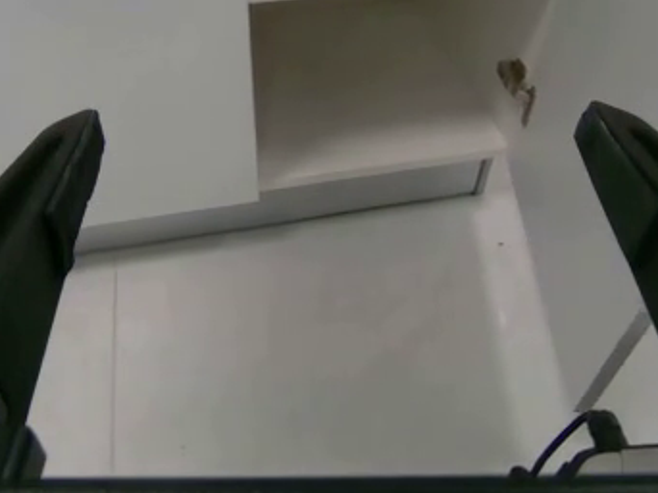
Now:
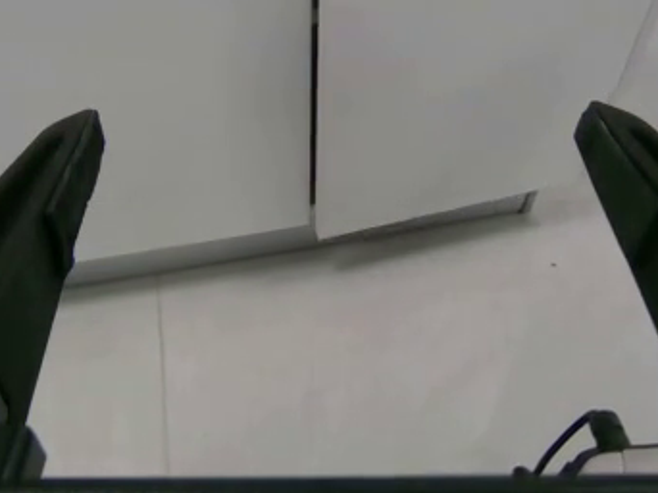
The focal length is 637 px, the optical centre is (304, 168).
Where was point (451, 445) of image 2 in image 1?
[387, 412]
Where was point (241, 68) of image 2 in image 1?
[181, 45]
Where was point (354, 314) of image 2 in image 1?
[303, 289]
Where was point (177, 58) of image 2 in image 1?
[119, 34]
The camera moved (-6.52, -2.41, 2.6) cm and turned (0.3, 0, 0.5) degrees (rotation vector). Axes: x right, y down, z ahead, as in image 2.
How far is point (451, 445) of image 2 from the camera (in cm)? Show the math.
Match in image 1: (387, 412)
Lens distortion: small
Corrected for the turn = (387, 412) rotated by (-0.3, 0, -0.5) degrees = (389, 415)
Parallax in x = 389 - 451 = -62 px
Pixels from centre = 389 - 304 = 85 px
Depth = (focal length · move right - pixels from centre · move ahead) / parallax = (637 · (-6.52) - 85 · 2.6) / (-62) = (-4153.24 - 221) / (-62) = -4374.24 / (-62) = 70.6 cm
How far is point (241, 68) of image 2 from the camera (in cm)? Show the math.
Match in image 1: (181, 45)
Lens distortion: small
Corrected for the turn = (181, 45) rotated by (-0.3, 0, -0.5) degrees = (180, 50)
Parallax in x = 180 - 241 = -61 px
Pixels from centre = 180 - 304 = -124 px
Depth = (focal length · move right - pixels from centre · move ahead) / parallax = (637 · (-6.52) - (-124) · 2.6) / (-61) = (-4153.24 - (-322.4)) / (-61) = -3830.84 / (-61) = 62.8 cm
